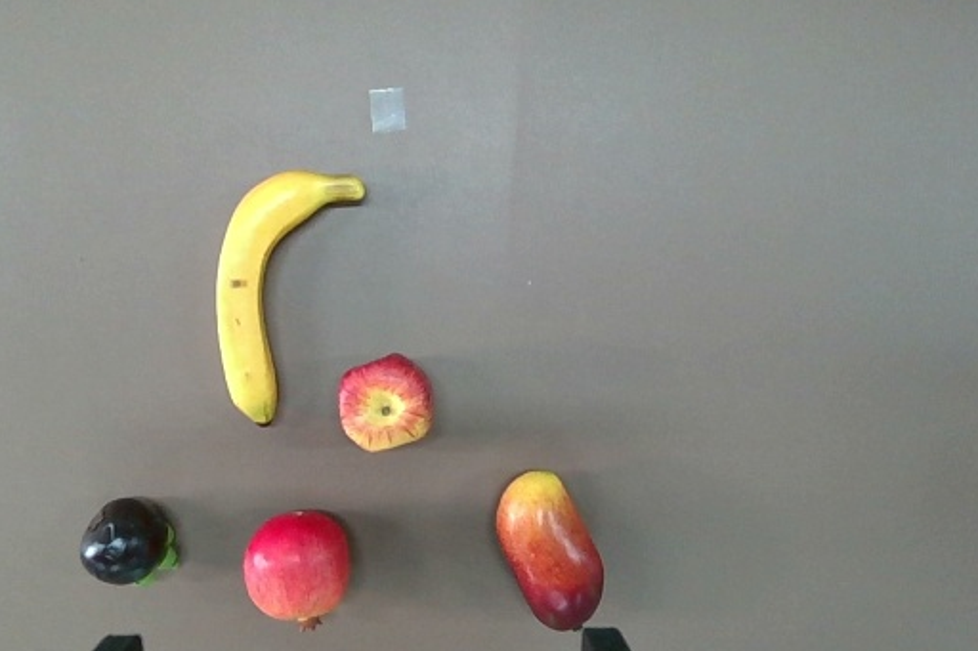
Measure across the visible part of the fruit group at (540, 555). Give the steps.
Physical size ≈ 6.0 cm
Edge pixels: (512, 570), (587, 532)
Apparent size = √((587 - 512)² + (570 - 532)²) = 84 px
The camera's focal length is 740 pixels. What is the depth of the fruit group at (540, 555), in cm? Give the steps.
Distance = focal length × physical size / apparent size = 740 × 6.0 / 84 = 52.9 cm
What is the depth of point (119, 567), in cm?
53.0
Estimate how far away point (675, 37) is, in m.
0.513
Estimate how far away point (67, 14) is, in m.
0.522
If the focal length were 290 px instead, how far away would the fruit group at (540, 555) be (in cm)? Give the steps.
Distance = focal length × physical size / apparent size = 290 × 6.0 / 84 = 20.7 cm
